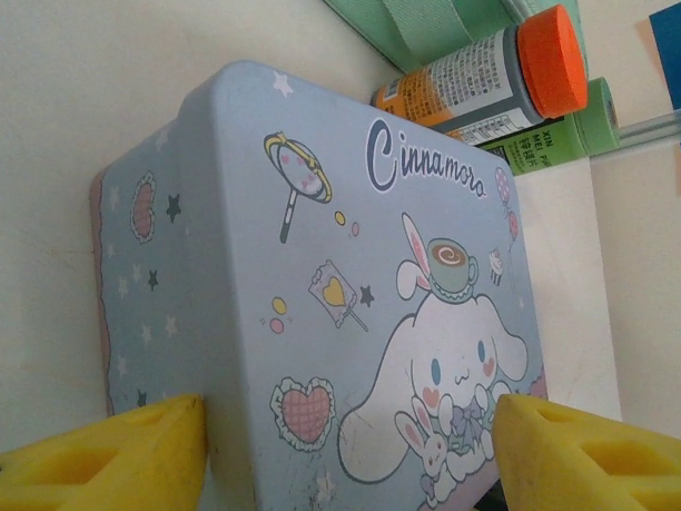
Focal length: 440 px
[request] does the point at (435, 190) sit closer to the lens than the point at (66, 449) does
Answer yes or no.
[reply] no
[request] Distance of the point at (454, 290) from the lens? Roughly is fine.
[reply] 15 centimeters
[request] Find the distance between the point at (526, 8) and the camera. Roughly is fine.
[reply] 24 centimeters
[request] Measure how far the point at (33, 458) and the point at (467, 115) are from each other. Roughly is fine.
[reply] 22 centimeters
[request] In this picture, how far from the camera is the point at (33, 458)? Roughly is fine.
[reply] 7 centimeters
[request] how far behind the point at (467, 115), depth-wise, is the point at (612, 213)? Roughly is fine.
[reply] 53 centimeters
